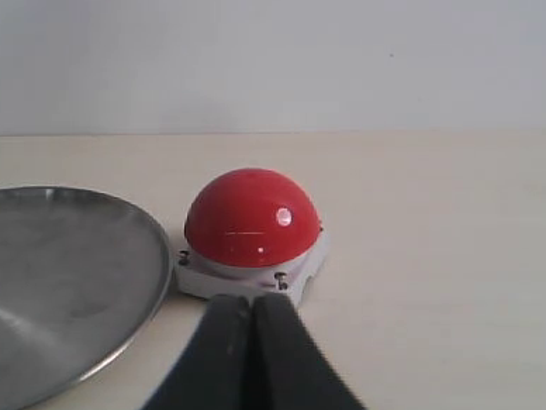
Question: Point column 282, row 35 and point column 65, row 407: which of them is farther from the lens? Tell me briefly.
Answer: Probably point column 282, row 35.

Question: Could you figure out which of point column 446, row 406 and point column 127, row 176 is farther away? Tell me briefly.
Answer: I'd go with point column 127, row 176.

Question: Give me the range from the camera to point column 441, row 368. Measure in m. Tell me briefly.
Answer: About 0.418 m from the camera.

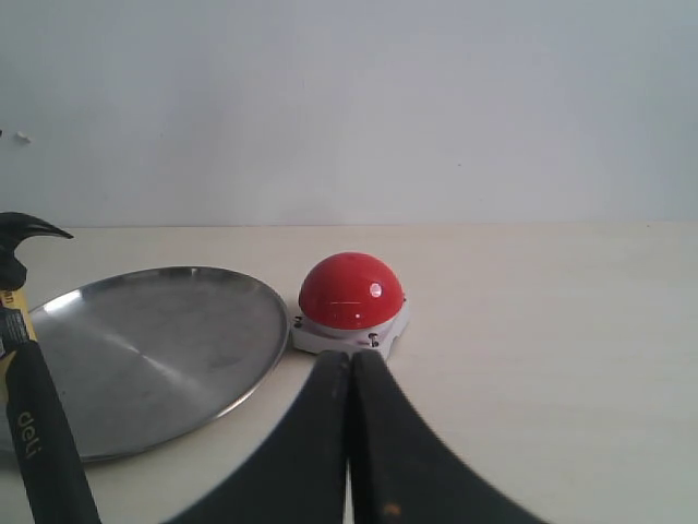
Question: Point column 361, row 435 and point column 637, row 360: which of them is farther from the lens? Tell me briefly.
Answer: Probably point column 637, row 360.

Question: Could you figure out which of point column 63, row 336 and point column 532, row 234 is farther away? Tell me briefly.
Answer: I'd go with point column 532, row 234.

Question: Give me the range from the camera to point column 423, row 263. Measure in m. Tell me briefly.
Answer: About 0.623 m from the camera.

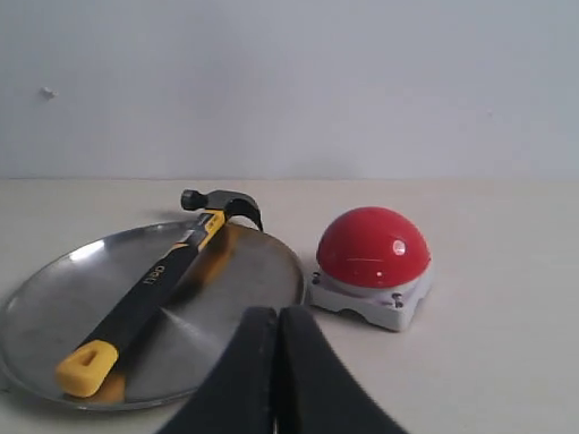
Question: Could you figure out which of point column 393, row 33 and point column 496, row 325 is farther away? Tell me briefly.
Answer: I'd go with point column 393, row 33.

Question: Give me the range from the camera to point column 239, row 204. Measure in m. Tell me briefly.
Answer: About 0.606 m from the camera.

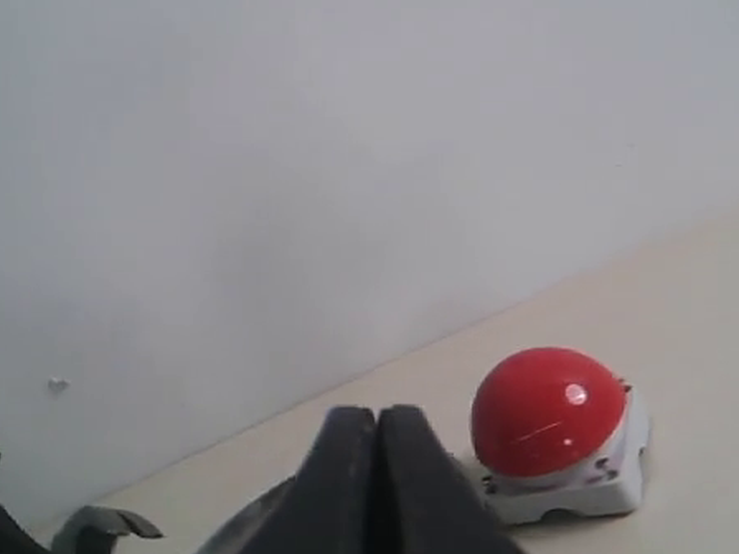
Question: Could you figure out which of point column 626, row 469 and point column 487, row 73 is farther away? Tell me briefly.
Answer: I'd go with point column 487, row 73.

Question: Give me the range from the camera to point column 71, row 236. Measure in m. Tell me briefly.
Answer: About 0.726 m from the camera.

